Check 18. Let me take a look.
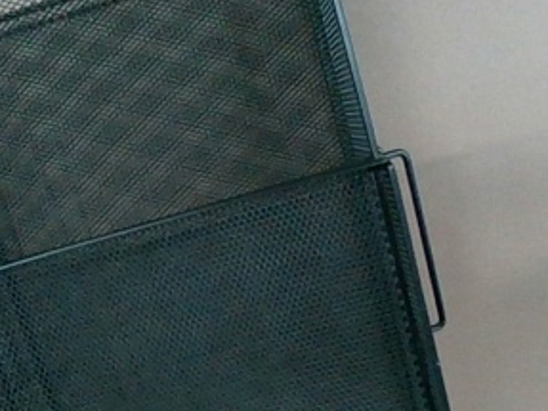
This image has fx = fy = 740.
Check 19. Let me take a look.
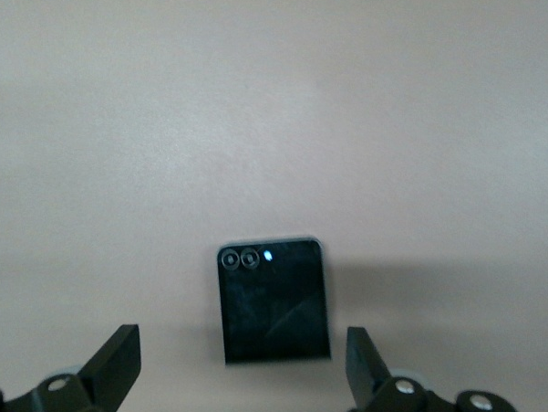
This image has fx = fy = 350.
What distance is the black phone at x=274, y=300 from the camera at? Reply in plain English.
The z-distance from the camera to the black phone at x=274, y=300 is 238 mm.
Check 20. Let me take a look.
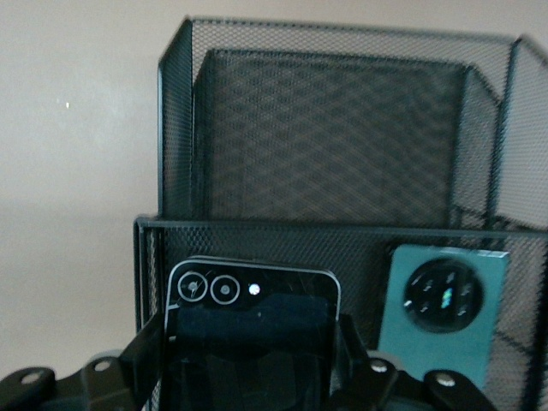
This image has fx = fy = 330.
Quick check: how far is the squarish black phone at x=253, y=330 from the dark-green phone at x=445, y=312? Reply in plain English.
Between the squarish black phone at x=253, y=330 and the dark-green phone at x=445, y=312, the distance is 123 mm.
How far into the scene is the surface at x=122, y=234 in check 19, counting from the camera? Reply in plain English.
The distance from the camera to the surface at x=122, y=234 in check 19 is 256 mm.
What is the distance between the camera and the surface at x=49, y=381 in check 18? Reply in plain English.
The estimated depth of the surface at x=49, y=381 in check 18 from the camera is 489 mm.
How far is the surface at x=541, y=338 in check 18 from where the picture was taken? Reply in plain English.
The depth at the surface at x=541, y=338 in check 18 is 505 mm.
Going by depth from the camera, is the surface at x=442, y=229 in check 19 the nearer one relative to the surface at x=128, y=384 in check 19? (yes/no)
no
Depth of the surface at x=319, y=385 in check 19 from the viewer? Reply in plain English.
From where the picture was taken, the surface at x=319, y=385 in check 19 is about 246 mm away.
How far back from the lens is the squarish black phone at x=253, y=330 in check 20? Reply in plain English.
From the lens, the squarish black phone at x=253, y=330 in check 20 is about 141 mm away.
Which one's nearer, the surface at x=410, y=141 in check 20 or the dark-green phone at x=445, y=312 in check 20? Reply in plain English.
Between the surface at x=410, y=141 in check 20 and the dark-green phone at x=445, y=312 in check 20, the one closer to the camera is the dark-green phone at x=445, y=312 in check 20.
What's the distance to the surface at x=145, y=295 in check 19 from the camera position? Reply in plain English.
Relative to the camera, the surface at x=145, y=295 in check 19 sits at a depth of 254 mm.
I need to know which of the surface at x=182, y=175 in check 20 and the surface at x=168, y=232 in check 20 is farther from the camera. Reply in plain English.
From the camera's viewpoint, the farther of the surface at x=182, y=175 in check 20 and the surface at x=168, y=232 in check 20 is the surface at x=182, y=175 in check 20.
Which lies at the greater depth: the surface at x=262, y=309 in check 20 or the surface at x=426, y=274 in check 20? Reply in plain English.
Between the surface at x=262, y=309 in check 20 and the surface at x=426, y=274 in check 20, the greater distance from the camera belongs to the surface at x=426, y=274 in check 20.
